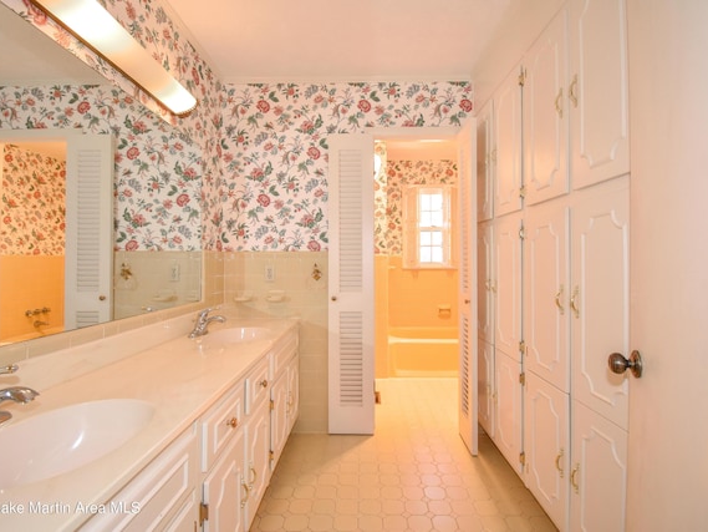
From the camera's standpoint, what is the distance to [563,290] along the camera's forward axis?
1.37 meters

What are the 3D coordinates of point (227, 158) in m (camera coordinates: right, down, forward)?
(-0.91, -0.76, 2.45)

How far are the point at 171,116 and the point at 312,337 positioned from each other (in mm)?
1600

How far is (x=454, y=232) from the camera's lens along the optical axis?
4.50 m

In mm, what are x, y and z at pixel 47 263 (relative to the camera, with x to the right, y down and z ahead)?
(-960, -7, 1056)

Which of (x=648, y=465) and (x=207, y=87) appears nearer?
(x=648, y=465)

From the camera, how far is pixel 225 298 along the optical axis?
8.07 feet

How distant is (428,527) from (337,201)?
1.89 m

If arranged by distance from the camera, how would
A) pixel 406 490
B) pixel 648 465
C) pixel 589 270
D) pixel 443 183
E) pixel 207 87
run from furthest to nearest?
1. pixel 443 183
2. pixel 207 87
3. pixel 406 490
4. pixel 589 270
5. pixel 648 465

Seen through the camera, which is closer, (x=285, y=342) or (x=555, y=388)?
(x=555, y=388)

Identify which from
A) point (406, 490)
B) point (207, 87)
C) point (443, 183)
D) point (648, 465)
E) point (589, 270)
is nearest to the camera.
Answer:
point (648, 465)

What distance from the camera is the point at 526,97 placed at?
65.3 inches

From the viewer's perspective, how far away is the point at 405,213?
444 cm

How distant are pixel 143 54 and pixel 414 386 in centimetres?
324

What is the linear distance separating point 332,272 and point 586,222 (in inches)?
60.6

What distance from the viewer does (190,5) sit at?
1.75m

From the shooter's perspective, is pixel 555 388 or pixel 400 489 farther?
pixel 400 489

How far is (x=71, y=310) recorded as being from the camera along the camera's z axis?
3.81 ft

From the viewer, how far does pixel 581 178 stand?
1.26 m

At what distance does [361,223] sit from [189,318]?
1.25 metres

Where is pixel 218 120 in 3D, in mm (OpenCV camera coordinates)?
(-965, -1030, 2435)

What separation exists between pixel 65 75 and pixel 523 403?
2.31 m

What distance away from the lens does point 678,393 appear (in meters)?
0.88
